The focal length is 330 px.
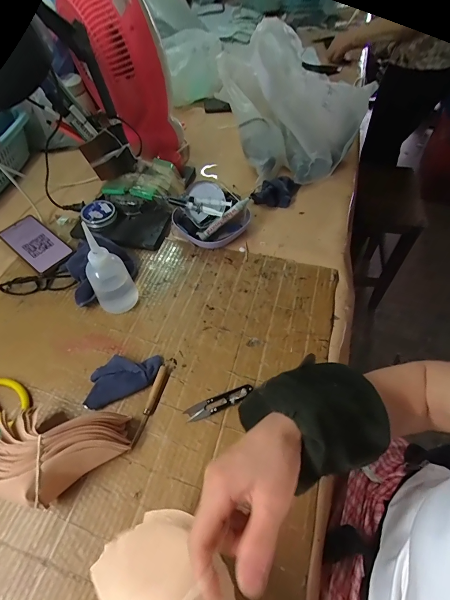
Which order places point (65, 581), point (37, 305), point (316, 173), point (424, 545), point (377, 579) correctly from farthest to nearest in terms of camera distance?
point (316, 173)
point (37, 305)
point (65, 581)
point (377, 579)
point (424, 545)

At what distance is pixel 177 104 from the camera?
3.225ft

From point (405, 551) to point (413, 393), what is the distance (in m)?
0.143

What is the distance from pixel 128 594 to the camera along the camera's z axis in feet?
0.879

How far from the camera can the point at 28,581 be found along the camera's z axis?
1.180ft

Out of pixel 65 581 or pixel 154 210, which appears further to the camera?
pixel 154 210

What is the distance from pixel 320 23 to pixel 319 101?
1198mm

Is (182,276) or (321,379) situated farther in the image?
(182,276)

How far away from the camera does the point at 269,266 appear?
0.614 meters

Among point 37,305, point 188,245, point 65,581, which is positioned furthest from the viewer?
point 188,245

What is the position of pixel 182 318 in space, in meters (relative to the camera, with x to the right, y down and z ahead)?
(-0.072, 0.032, 0.551)

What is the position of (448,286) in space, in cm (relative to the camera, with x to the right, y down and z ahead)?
(100.5, -6.2, 145.9)

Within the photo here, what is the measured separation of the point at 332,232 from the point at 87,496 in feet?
1.952

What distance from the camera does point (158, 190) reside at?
0.665 metres

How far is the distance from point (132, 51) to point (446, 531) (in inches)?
34.05

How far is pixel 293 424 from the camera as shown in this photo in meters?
0.285

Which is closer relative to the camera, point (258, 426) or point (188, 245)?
point (258, 426)

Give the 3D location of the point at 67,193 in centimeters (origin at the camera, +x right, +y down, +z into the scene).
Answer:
(-36.3, -24.4, 74.9)

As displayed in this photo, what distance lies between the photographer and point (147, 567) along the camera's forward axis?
0.274 m

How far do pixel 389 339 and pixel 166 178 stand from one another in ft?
4.183

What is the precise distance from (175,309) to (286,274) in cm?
21.4

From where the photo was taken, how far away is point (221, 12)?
1478 mm

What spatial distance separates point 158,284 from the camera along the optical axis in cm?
59.2
